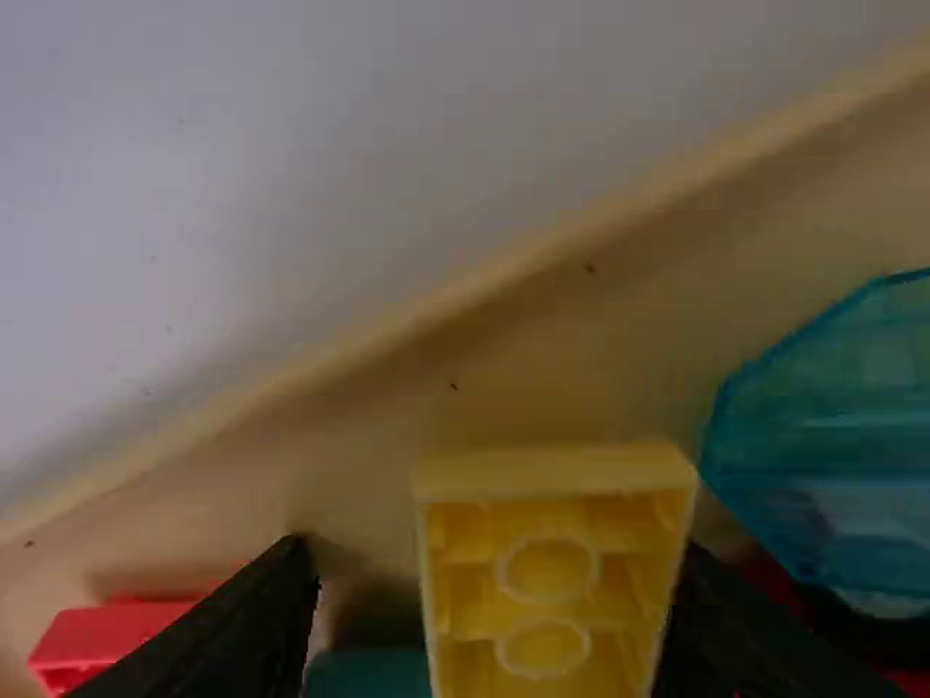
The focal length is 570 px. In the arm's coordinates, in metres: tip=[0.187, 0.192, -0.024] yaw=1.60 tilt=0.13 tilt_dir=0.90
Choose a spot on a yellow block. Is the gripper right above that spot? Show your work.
Yellow block: at (545, 582)
Spot straight below the gripper: (480, 560)
Offset right in the image ≈ 0.007 m
Offset up in the image ≈ 0.016 m, after correcting for the viewing angle (in raw pixels, the point is below the landing spot)
Image right, in the arm's axes = (cos(yaw), sin(yaw)) = (cos(1.60), sin(1.60)) = (-0.029, 1.000)
Image up, in the arm's axes = (-sin(yaw), cos(yaw)) = (-1.000, -0.029)
Move = offset right × image right + offset up × image up = 0.007 × (-0.029, 1.000) + 0.016 × (-1.000, -0.029) = (-0.016, 0.007) m
New position = tip + move = (0.187, 0.192) + (-0.016, 0.007) = (0.171, 0.199) m
Length of the move = √((-0.016)² + 0.007²) = 0.017 m
Lined up (within 0.02 m)? 0.017 < 0.02, so yes
